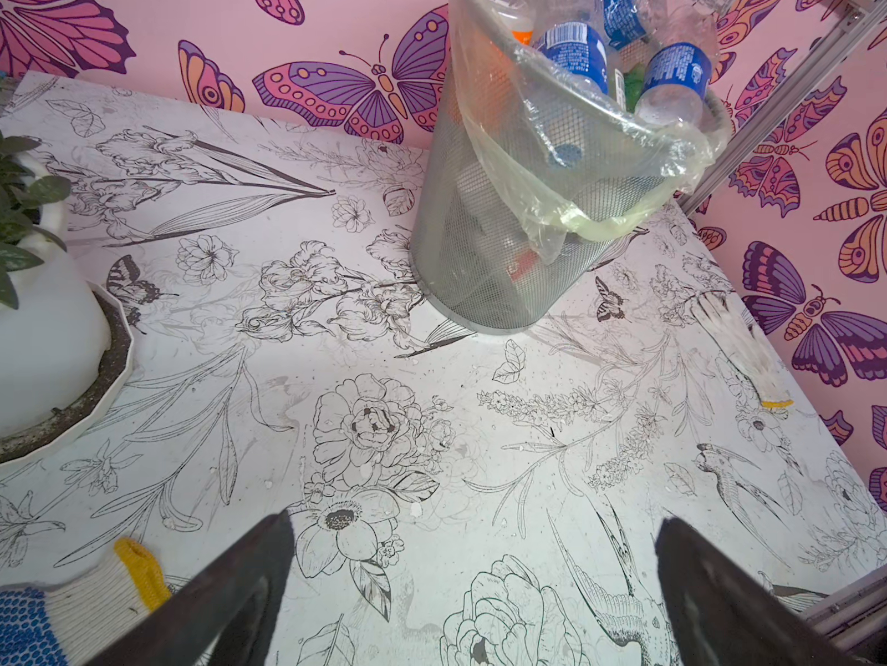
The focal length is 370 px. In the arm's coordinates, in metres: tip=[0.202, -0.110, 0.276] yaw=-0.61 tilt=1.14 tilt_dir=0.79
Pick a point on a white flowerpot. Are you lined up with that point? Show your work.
White flowerpot: at (33, 350)
Going straight down, the gripper lands at: (357, 598)
Gap right in the image ≈ -0.236 m
Gap up in the image ≈ 0.117 m
Image right, in the arm's axes = (cos(yaw), sin(yaw)) = (cos(-0.61), sin(-0.61)) = (0.820, -0.573)
Image up, in the arm's axes = (-sin(yaw), cos(yaw)) = (0.573, 0.820)
Move = gap right × image right + gap up × image up = -0.236 × (0.820, -0.573) + 0.117 × (0.573, 0.820) = (-0.126, 0.231) m
New position = tip + move = (0.202, -0.110) + (-0.126, 0.231) = (0.076, 0.121) m
Length of the move = √((-0.126)² + 0.231²) = 0.263 m
Lined up (within 0.02 m)? 0.263 ≥ 0.02, so no
